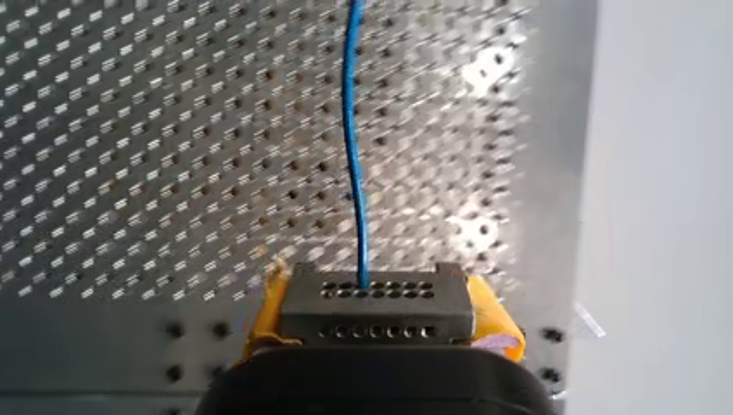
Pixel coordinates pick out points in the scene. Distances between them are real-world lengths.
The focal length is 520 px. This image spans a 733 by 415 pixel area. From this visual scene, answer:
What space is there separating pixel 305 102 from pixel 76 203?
166 mm

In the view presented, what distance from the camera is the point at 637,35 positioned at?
1.267 ft

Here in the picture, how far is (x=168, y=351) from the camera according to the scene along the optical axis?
360 millimetres

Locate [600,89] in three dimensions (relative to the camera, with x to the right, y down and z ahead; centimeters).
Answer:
(17.2, -9.8, 38.7)

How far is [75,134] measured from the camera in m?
0.345

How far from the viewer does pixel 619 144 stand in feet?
1.294

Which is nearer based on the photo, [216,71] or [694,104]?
[216,71]

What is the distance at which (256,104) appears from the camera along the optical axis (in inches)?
13.95

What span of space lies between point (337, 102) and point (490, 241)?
14.7cm

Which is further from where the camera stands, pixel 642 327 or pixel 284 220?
pixel 642 327

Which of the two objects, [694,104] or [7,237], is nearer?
[7,237]

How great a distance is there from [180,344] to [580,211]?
0.299m

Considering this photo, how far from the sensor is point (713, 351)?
1.386 feet

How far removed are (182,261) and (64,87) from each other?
137mm

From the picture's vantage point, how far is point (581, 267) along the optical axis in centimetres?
40.3

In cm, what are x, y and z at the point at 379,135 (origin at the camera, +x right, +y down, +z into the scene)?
(0.8, -6.1, 36.4)

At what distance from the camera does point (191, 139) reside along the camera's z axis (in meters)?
0.352

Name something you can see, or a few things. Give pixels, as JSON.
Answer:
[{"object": "black connector block", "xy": [376, 300]}, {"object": "blue cable", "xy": [353, 146]}]
